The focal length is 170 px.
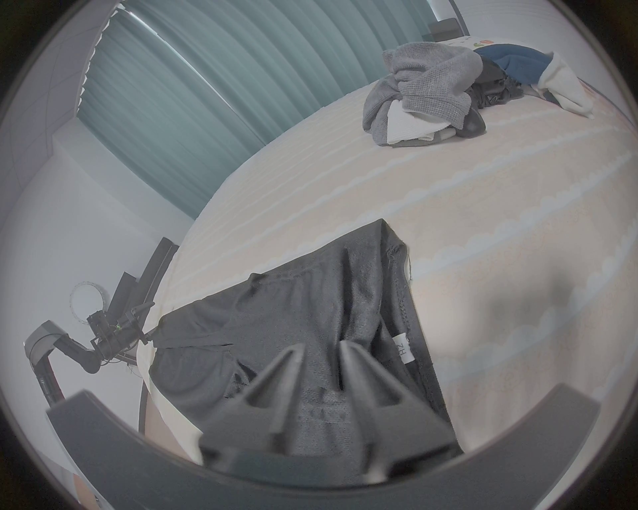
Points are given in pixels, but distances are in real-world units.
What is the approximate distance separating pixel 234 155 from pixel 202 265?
57.97 inches

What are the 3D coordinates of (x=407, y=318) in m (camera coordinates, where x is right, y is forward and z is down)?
(0.063, 0.110, 0.045)

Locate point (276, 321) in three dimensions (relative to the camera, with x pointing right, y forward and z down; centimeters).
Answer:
(-4.3, 16.1, 6.6)

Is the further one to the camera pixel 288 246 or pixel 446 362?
pixel 288 246

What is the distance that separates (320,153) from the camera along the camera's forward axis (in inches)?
14.40

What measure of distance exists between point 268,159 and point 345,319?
0.763 metres

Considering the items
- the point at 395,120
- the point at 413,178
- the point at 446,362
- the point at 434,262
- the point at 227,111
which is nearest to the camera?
the point at 446,362

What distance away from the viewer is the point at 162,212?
5.610 feet

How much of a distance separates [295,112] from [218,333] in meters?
1.514

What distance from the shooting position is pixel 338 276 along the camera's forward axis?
141 mm

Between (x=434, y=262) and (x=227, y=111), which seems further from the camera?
(x=227, y=111)

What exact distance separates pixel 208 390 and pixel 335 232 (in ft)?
0.855

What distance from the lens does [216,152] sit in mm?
1359

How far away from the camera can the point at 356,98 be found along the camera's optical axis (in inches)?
22.19

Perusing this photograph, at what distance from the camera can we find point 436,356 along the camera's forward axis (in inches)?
3.50

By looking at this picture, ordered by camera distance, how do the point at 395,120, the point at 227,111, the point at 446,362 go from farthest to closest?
the point at 227,111
the point at 395,120
the point at 446,362

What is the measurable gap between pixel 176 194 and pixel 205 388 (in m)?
2.500

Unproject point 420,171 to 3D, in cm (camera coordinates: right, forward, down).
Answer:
(12.1, 17.5, -10.1)

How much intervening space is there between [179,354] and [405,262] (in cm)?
40.3

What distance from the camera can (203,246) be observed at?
51.7 centimetres

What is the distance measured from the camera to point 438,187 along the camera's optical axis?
0.150 meters

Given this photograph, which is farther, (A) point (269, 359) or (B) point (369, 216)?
(B) point (369, 216)

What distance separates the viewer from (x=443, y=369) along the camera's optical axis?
82 mm
